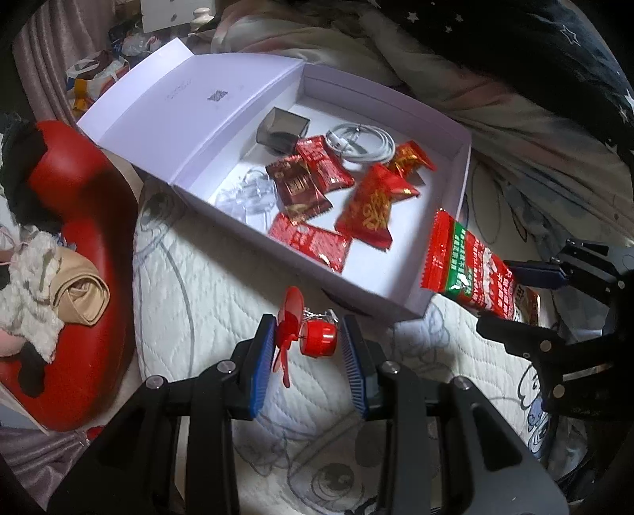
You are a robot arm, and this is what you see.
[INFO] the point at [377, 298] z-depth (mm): 154
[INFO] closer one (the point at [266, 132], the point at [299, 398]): point at [299, 398]
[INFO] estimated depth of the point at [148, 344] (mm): 167
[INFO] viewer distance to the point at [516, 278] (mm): 126
